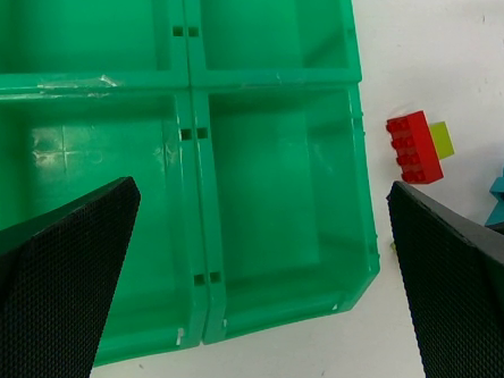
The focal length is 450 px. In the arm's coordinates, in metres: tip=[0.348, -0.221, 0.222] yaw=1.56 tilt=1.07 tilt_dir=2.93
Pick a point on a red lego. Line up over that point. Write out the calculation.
Red lego: pixel (418, 159)
Spot straight below the gripper: (196, 193)
Error right in the image ≈ 0.201 m
Error up in the image ≈ 0.035 m
Image right, in the arm's axes = (cos(yaw), sin(yaw)) = (cos(1.56), sin(1.56)) = (0.011, 1.000)
Image up, in the arm's axes = (-sin(yaw), cos(yaw)) = (-1.000, 0.011)
Move = error right × image right + error up × image up = 0.201 × (0.011, 1.000) + 0.035 × (-1.000, 0.011) = (-0.033, 0.201) m
Target = tip + move = (0.348, -0.221) + (-0.033, 0.201) = (0.315, -0.020) m
Distance to move = √((-0.033)² + 0.201²) = 0.204 m
Lined up before the move (within 0.02 m)? 0.204 ≥ 0.02, so no
